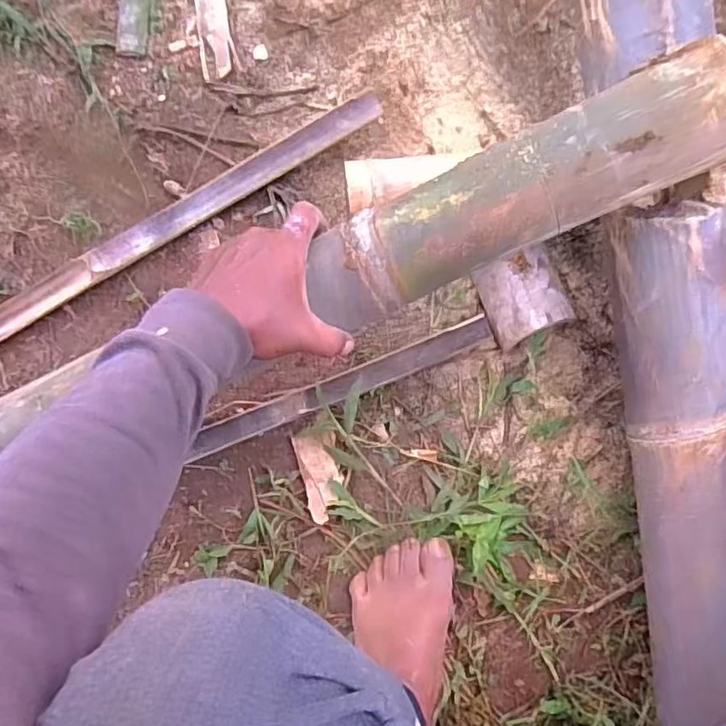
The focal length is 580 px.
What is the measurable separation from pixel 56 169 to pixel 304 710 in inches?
28.68

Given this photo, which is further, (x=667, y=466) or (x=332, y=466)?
(x=332, y=466)

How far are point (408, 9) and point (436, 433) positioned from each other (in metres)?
0.495

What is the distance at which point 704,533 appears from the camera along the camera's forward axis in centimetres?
42.7

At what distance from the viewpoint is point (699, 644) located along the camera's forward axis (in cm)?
42.5

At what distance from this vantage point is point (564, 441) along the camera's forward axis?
1.901ft

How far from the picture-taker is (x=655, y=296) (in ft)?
1.480

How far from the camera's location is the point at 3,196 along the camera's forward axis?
29.14 inches

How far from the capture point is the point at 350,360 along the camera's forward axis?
630 millimetres

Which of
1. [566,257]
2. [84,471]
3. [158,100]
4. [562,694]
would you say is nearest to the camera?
[84,471]

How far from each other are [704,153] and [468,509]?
0.343m

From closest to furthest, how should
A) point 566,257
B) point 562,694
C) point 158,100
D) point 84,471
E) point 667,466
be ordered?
1. point 84,471
2. point 667,466
3. point 562,694
4. point 566,257
5. point 158,100

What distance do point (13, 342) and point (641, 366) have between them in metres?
0.686

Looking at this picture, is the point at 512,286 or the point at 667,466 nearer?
the point at 667,466

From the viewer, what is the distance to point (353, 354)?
2.059 ft

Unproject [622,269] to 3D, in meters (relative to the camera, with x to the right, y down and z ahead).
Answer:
(0.206, -0.071, 0.470)

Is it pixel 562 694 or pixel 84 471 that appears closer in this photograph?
pixel 84 471

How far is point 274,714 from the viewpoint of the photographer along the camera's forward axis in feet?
0.669

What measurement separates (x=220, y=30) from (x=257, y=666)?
2.444ft

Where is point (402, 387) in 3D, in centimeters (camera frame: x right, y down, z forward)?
(4.3, 2.9, 61.9)

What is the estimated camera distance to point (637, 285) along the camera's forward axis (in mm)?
460

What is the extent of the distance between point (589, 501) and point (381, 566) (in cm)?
21.8

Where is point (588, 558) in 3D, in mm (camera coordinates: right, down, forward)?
(221, 192, 550)
